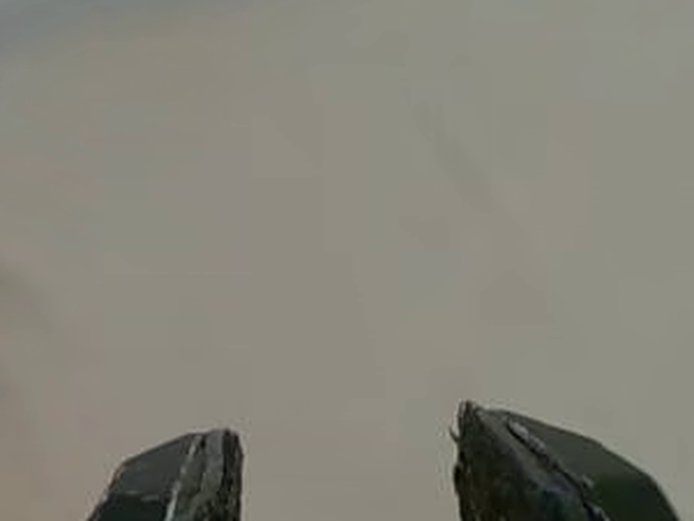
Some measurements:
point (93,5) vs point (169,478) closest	point (169,478)
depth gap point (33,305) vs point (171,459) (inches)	19.2
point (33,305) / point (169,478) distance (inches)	20.7
